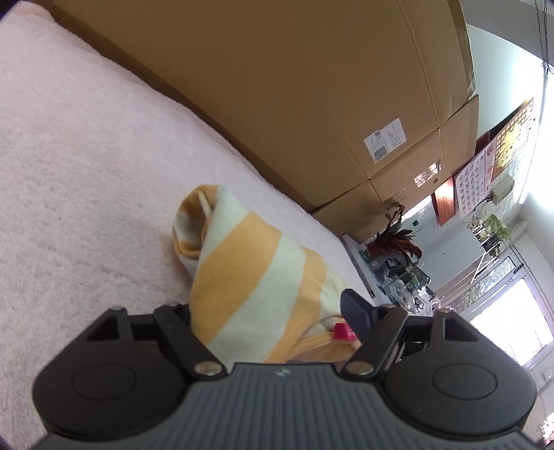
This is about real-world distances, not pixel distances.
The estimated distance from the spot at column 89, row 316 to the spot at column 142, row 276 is 4cm.
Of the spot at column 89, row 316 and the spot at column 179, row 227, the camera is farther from the spot at column 179, row 227.
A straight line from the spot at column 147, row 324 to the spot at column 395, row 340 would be 9cm long.
